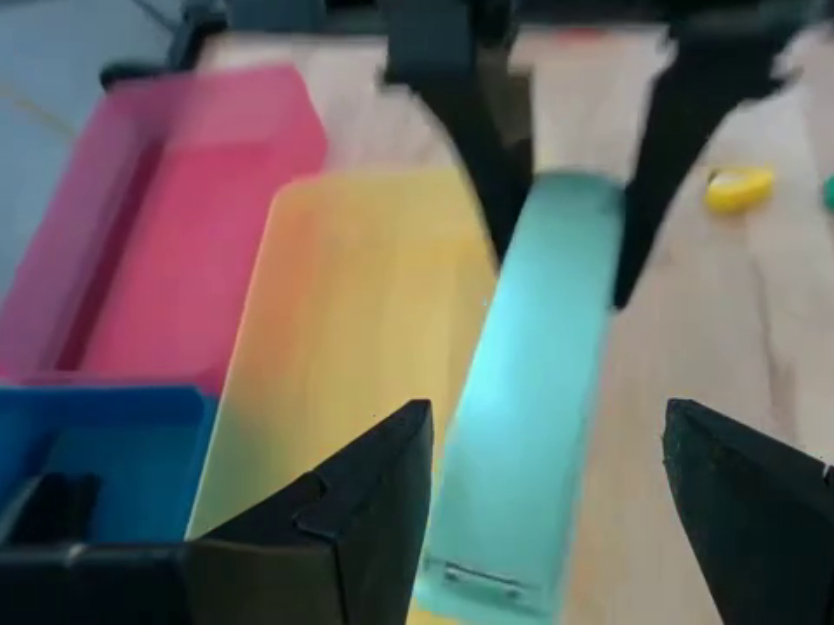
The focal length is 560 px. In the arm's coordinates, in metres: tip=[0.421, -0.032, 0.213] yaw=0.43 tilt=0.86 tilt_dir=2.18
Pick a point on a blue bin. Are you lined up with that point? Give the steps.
Blue bin: pixel (125, 434)
Spot straight below the gripper: (545, 424)
Error right in the picture ≈ -0.312 m
Error up in the picture ≈ 0.077 m
Picture right, in the arm's axes = (cos(yaw), sin(yaw)) = (cos(0.43), sin(0.43)) = (0.909, 0.417)
Picture up, in the arm's axes = (-sin(yaw), cos(yaw)) = (-0.417, 0.909)
Move = error right × picture right + error up × picture up = -0.312 × (0.909, 0.417) + 0.077 × (-0.417, 0.909) = (-0.316, -0.060) m
Target = tip + move = (0.421, -0.032) + (-0.316, -0.060) = (0.105, -0.092) m
Distance to move = √((-0.316)² + (-0.060)²) = 0.322 m
Lined up (within 0.02 m)? 0.322 ≥ 0.02, so no
